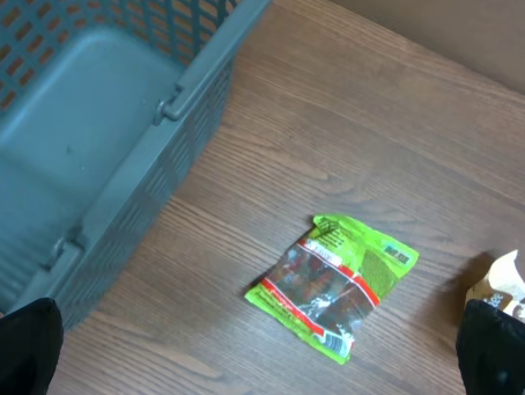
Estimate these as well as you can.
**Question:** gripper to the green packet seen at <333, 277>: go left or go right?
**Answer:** Easy: right.

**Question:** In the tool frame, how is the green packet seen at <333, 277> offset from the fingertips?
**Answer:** Go 9.3 cm to the right, 21.8 cm down and 28.2 cm forward.

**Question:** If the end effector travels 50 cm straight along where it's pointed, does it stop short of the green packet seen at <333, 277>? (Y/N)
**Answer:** N

